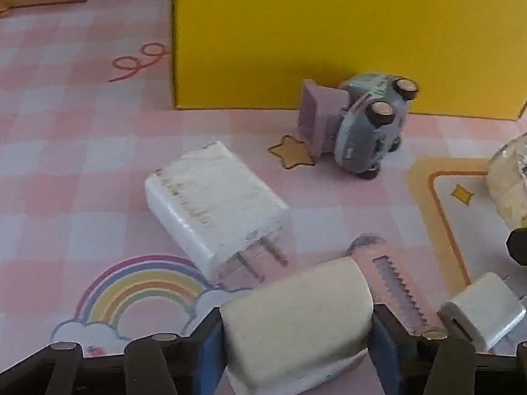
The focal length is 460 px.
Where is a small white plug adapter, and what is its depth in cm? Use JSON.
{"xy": [484, 309], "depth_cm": 17.3}
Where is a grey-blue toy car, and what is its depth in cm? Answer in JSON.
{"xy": [370, 127], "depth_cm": 21.7}
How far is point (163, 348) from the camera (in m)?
0.100
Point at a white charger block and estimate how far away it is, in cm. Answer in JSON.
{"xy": [298, 337], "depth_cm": 12.7}
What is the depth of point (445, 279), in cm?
21.1
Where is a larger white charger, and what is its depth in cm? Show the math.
Pixel: (218, 207)
Endpoints: (174, 241), (252, 172)
Span in pixels = √((252 − 174)² + (241 − 172)²) = 104 px
Real span ≈ 4.4 cm
Distance = focal length × real span / span in pixels = 460 × 4.4 / 104 = 19.5 cm
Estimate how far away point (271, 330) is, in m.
0.128
